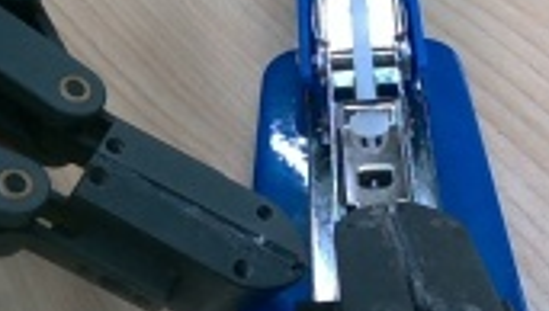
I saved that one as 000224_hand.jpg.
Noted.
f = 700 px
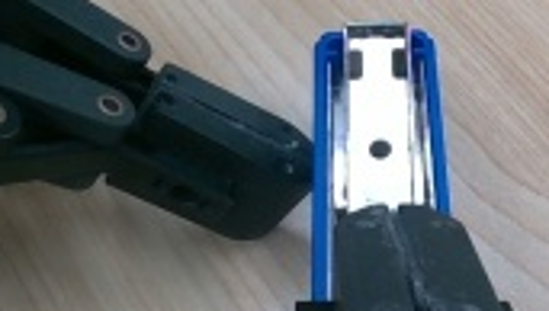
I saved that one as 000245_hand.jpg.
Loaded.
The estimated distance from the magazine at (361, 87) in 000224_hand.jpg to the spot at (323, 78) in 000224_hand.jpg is 1.4 cm.
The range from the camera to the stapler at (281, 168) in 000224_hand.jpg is 15.4 cm.
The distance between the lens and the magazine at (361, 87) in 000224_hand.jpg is 12.8 cm.
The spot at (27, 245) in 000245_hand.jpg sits 17.2 cm from the camera.
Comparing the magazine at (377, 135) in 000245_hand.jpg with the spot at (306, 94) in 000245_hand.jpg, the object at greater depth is the spot at (306, 94) in 000245_hand.jpg.
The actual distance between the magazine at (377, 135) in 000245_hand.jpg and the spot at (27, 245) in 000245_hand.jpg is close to 9.8 cm.
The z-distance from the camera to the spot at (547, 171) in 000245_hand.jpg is 16.8 cm.
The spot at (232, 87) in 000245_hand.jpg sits 19.5 cm from the camera.
